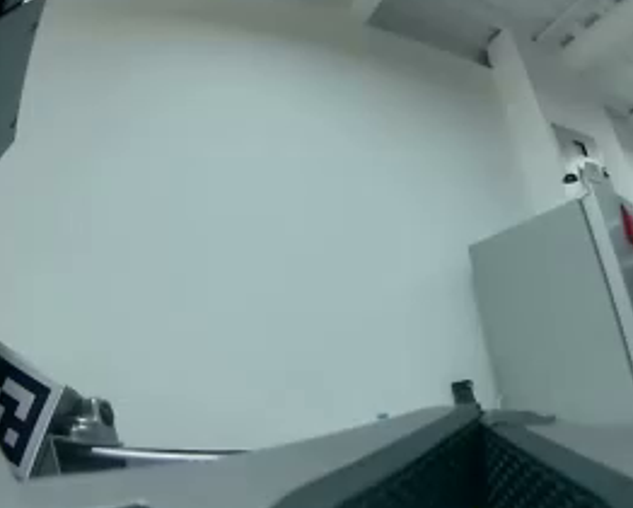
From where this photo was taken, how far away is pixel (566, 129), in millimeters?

1639 mm.

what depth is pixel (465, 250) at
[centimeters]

145.1 cm.

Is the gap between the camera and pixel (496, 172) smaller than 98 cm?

No.

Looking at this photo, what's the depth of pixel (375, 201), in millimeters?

1405 mm.

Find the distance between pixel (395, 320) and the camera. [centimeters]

126.9 cm.

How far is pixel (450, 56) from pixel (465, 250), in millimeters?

1243 mm.

